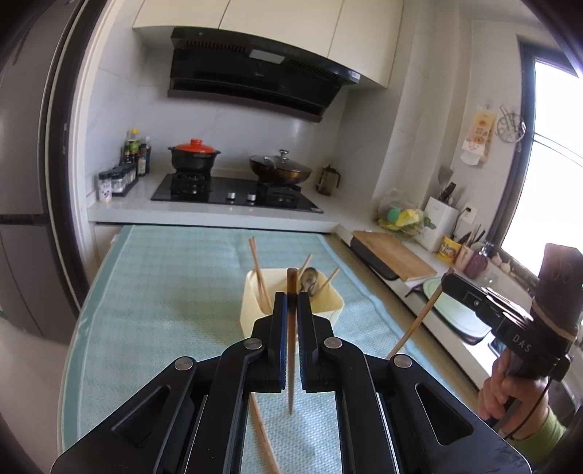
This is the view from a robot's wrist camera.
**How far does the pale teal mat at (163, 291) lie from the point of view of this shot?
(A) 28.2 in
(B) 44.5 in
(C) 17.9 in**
C

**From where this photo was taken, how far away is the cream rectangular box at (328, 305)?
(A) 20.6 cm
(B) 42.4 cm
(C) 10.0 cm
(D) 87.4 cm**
B

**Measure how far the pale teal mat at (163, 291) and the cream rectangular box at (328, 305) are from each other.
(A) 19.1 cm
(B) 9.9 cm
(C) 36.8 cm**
C

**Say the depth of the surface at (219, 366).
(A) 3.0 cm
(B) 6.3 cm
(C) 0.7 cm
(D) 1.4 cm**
B

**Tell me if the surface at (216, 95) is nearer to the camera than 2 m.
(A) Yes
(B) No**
A

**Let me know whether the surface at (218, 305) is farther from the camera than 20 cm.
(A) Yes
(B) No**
A

